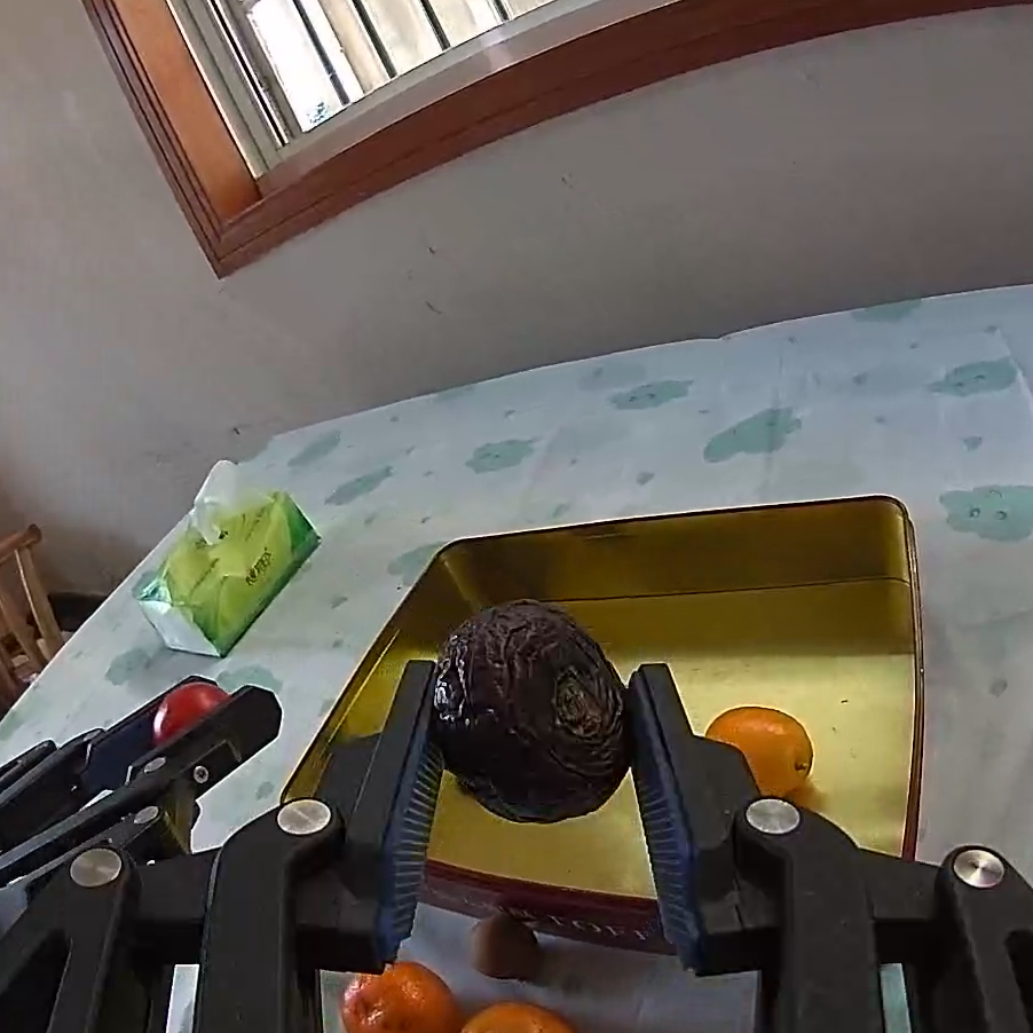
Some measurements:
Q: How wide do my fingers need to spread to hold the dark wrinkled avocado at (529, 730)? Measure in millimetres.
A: Best guess: 30 millimeters.
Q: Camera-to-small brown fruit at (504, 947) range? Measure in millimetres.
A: Roughly 205 millimeters.
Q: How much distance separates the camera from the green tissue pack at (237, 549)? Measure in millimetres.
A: Somewhere near 501 millimeters.
